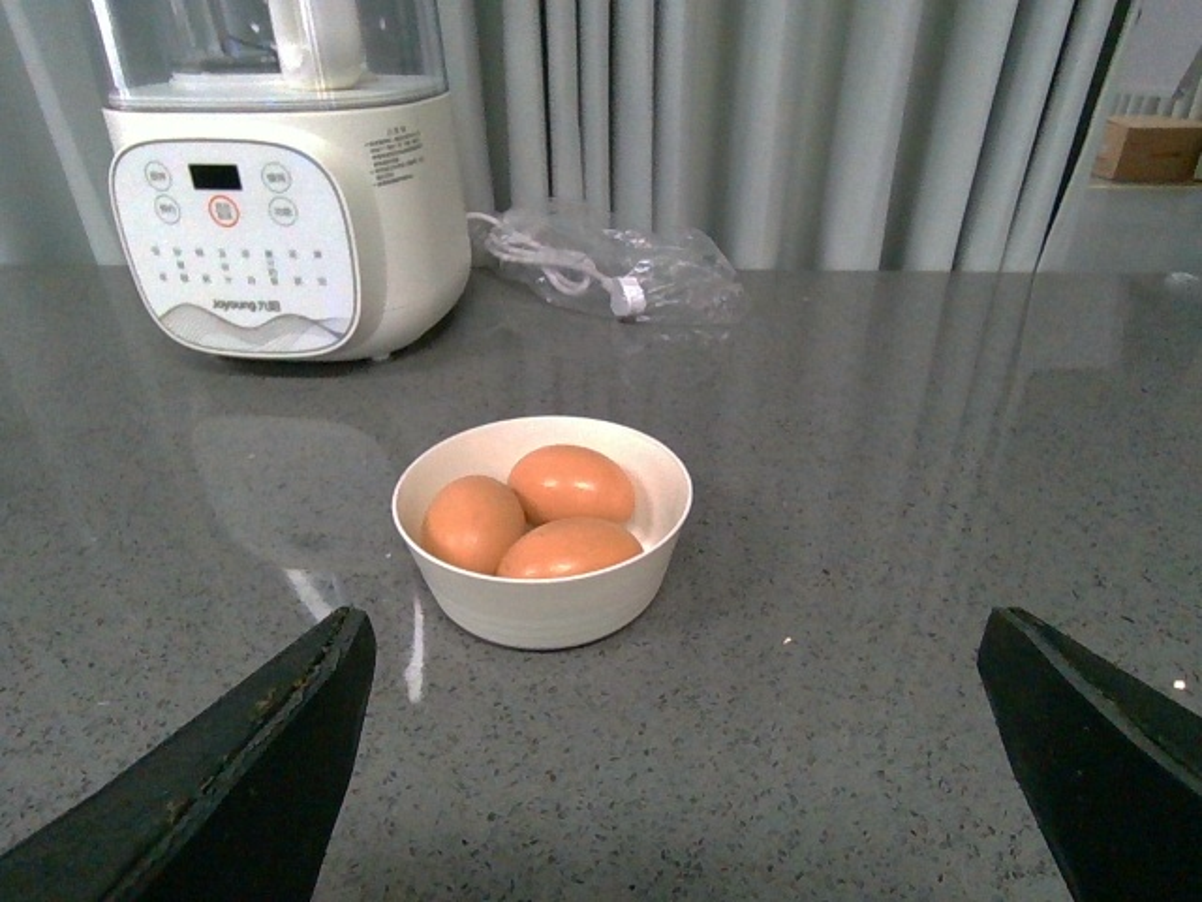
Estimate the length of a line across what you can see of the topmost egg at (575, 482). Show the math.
Physical span ≈ 5.2 cm
Edges: (509, 484), (630, 482)
Apparent span = √((630 - 509)² + (484 - 482)²) = 121 px
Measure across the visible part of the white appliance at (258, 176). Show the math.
Physical span ≈ 21.3 cm
Edges: (112, 191), (456, 158)
Apparent span = √((456 - 112)² + (191 - 158)²) = 346 px
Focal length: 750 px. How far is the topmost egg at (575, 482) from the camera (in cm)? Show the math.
Distance = focal length · physical span / apparent span = 750 · 5.2 / 121 = 32.2 cm
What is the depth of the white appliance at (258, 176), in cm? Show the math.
Distance = focal length · physical span / apparent span = 750 · 21.3 / 346 = 46.2 cm
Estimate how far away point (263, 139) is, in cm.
41.8
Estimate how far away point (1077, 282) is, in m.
0.680
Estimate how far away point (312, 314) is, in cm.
46.9
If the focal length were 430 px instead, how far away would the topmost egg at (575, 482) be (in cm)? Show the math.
Distance = focal length · physical span / apparent span = 430 · 5.2 / 121 = 18.5 cm
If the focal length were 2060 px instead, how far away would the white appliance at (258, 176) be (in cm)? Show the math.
Distance = focal length · physical span / apparent span = 2060 · 21.3 / 346 = 126.8 cm
